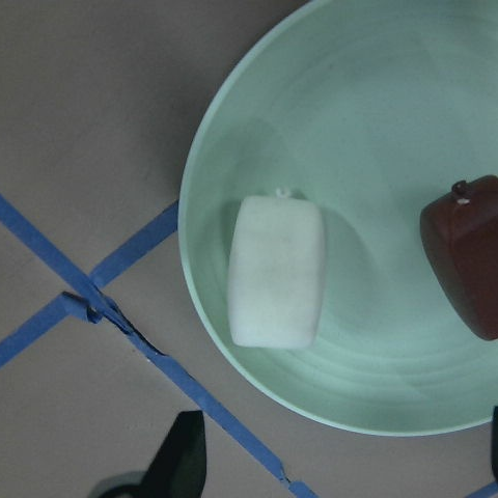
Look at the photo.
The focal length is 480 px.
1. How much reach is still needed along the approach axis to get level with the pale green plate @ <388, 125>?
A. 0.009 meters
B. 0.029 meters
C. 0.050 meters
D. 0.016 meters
C
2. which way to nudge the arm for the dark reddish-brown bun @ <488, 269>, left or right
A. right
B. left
A
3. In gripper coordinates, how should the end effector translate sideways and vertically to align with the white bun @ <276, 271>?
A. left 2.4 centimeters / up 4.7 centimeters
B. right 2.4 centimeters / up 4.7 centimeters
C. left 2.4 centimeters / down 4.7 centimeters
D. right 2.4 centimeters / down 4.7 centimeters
A
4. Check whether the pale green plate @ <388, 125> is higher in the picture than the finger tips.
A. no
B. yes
B
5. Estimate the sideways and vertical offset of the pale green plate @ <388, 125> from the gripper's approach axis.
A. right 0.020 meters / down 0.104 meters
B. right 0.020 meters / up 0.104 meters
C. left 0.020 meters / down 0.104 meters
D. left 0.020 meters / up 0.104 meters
B
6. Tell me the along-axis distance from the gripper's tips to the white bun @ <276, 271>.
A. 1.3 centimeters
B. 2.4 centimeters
B
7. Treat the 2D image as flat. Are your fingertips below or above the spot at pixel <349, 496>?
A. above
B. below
A
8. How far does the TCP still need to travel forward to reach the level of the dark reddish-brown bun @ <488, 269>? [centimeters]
2.3 centimeters
